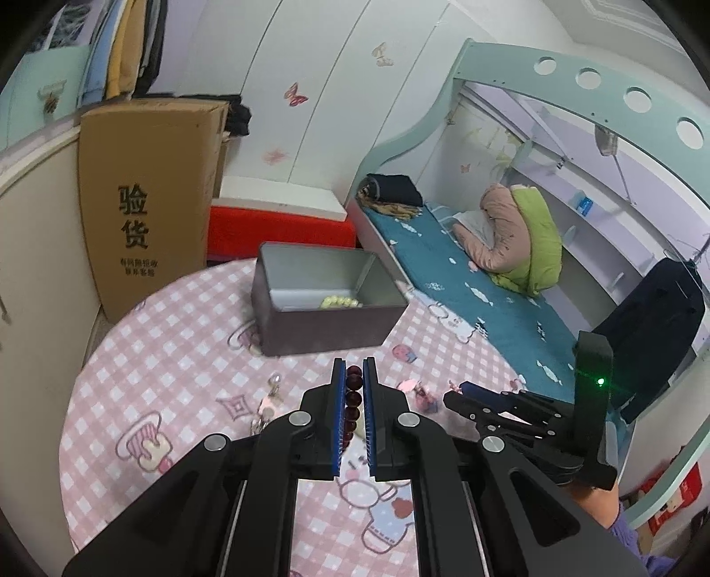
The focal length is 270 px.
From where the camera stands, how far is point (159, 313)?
0.231 meters

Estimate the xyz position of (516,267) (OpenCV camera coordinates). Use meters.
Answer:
(0.876, -0.165, 1.322)

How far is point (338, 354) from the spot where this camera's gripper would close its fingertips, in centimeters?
16.1

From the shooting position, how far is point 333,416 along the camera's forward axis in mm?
83

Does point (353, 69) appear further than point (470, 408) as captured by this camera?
Yes

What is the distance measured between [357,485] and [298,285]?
23.2cm

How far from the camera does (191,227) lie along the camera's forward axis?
0.707 m

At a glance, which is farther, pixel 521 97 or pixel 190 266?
pixel 521 97

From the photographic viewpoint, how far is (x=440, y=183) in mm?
1726

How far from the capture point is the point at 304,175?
1.443 meters

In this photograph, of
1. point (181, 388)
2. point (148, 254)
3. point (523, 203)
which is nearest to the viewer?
point (181, 388)

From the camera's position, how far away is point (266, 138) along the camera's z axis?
1.209m

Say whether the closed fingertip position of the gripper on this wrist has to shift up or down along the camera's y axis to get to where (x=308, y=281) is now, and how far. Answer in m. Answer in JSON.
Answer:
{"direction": "up", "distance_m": 0.055}

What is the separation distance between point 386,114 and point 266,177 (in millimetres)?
767

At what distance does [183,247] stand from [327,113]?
3.340 ft

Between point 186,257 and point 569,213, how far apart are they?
2.100 metres

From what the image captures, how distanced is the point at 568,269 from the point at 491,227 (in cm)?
65.0

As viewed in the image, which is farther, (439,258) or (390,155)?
(390,155)

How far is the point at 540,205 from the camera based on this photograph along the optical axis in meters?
1.298

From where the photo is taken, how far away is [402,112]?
1.300 metres

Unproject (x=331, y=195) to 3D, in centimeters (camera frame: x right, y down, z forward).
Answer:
(-14.4, -59.1, 150.6)

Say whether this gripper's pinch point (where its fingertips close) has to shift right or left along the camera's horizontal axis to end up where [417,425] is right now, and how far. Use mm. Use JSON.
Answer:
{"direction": "right", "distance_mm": 19}

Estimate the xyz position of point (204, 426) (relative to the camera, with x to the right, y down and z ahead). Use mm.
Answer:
(-122, 103, 178)

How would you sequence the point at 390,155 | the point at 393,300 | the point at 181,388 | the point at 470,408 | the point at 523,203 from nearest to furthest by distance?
the point at 181,388 < the point at 470,408 < the point at 393,300 < the point at 523,203 < the point at 390,155

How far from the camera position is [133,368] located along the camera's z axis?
17.9 centimetres

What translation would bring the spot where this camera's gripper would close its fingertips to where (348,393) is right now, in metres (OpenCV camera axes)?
(-0.004, 0.008, -0.013)

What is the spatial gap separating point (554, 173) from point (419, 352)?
6.563ft
